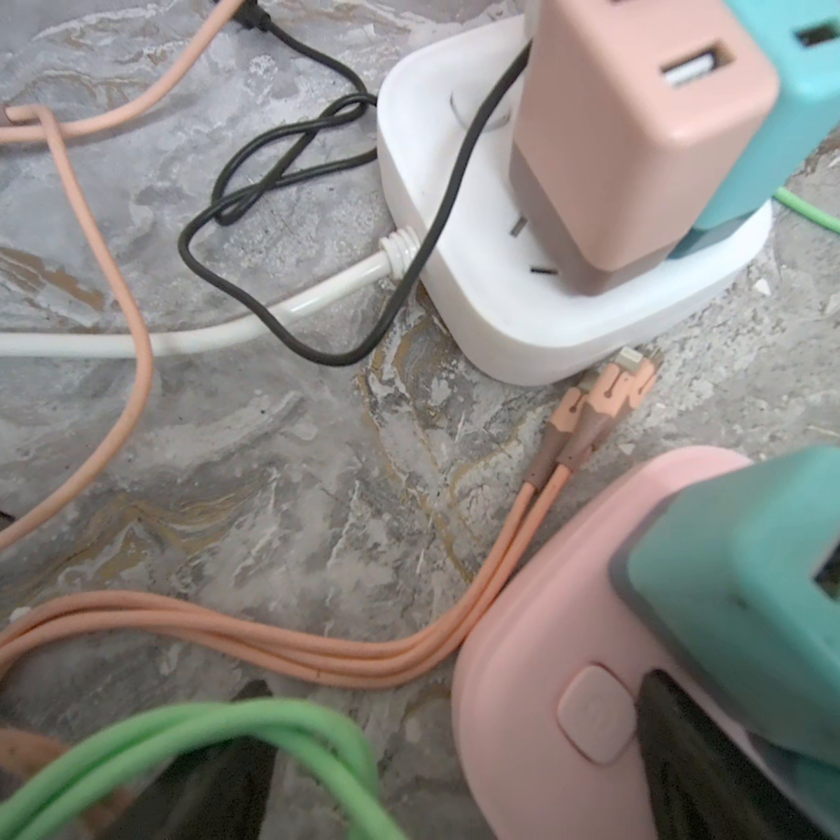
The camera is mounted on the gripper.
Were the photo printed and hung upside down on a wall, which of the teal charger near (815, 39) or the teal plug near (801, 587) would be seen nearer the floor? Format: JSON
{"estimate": "the teal charger"}
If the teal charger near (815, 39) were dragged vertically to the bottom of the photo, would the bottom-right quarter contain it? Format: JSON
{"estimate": "yes"}
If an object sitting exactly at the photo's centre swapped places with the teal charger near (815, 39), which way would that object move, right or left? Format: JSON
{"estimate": "right"}
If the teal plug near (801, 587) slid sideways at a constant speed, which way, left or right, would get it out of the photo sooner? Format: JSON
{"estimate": "right"}
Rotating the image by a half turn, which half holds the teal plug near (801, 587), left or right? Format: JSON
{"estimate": "left"}
